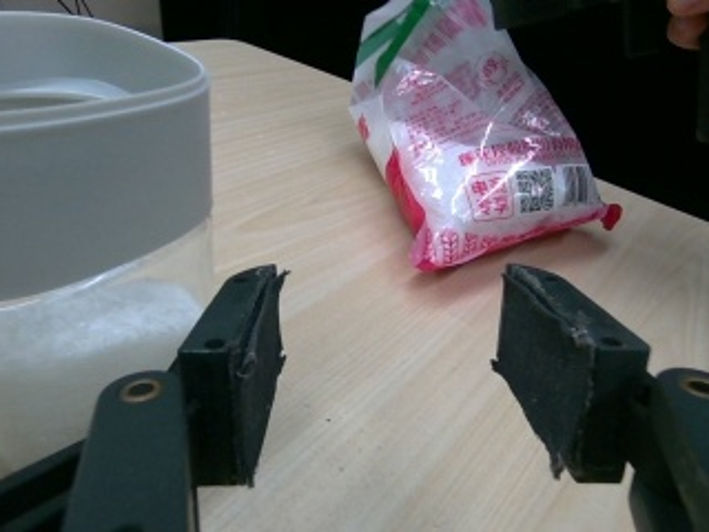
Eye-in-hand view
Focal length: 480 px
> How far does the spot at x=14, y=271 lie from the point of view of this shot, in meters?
about 0.09m
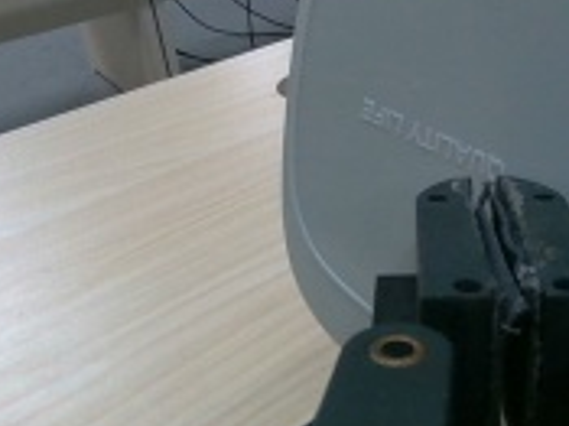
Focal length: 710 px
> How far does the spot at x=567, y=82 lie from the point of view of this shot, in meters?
about 0.10m
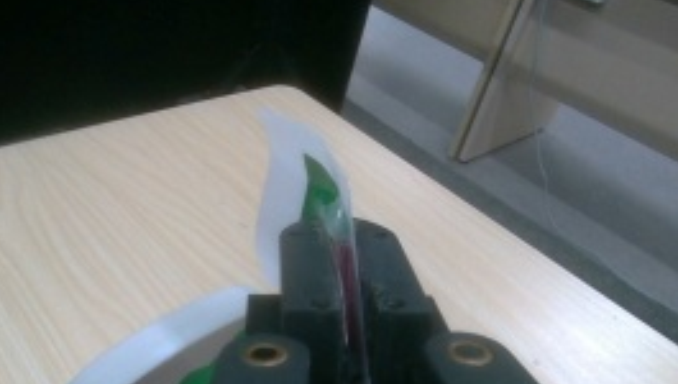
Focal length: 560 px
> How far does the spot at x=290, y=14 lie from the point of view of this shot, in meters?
about 1.47m
